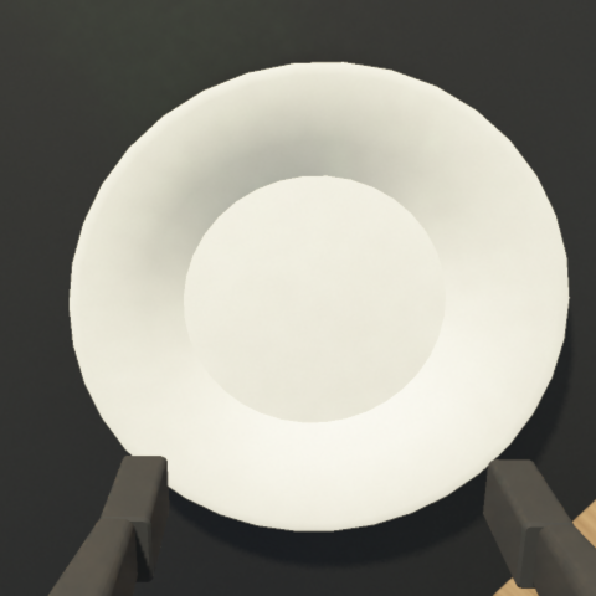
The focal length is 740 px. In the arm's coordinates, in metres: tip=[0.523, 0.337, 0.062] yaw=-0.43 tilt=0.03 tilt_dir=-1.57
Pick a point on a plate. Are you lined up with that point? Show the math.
Plate: at (319, 296)
Spot straight below the gripper: (300, 304)
Offset right in the picture ≈ 0.006 m
Offset up in the picture ≈ 0.003 m
Picture right, in the arm's axes = (cos(yaw), sin(yaw)) = (cos(-0.43), sin(-0.43)) = (0.909, -0.417)
Picture up, in the arm's axes = (-sin(yaw), cos(yaw)) = (0.417, 0.909)
Move = offset right · picture right + offset up · picture up = 0.006 · (0.909, -0.417) + 0.003 · (0.417, 0.909) = (0.007, 0.000) m
Target = tip + move = (0.523, 0.337) + (0.007, 0.000) = (0.530, 0.337) m
Length of the move = √(0.007² + 0.000²) = 0.007 m
Lined up (within 0.02 m)? 0.007 < 0.02, so yes
